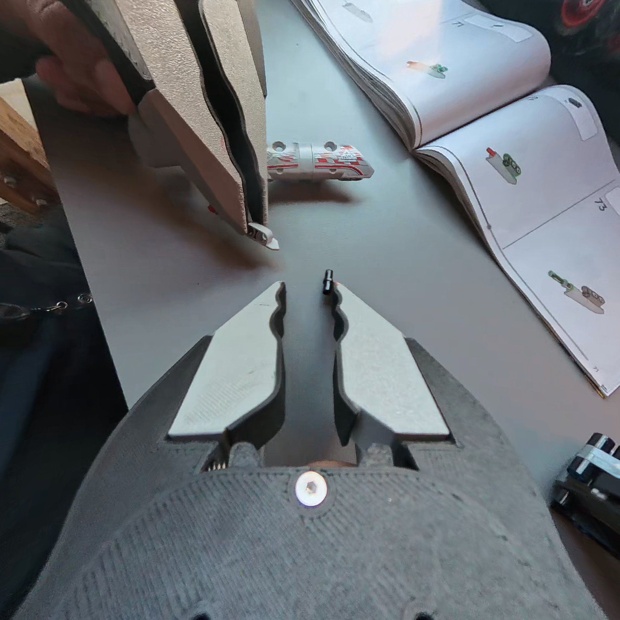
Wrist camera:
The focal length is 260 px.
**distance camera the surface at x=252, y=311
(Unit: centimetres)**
10.8 cm.

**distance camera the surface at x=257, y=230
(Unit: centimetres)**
14.1 cm.

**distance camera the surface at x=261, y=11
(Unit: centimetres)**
20.7 cm.

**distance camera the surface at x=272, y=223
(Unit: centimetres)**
16.4 cm.

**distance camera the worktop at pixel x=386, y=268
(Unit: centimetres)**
16.3 cm.

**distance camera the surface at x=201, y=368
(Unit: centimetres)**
8.1 cm.

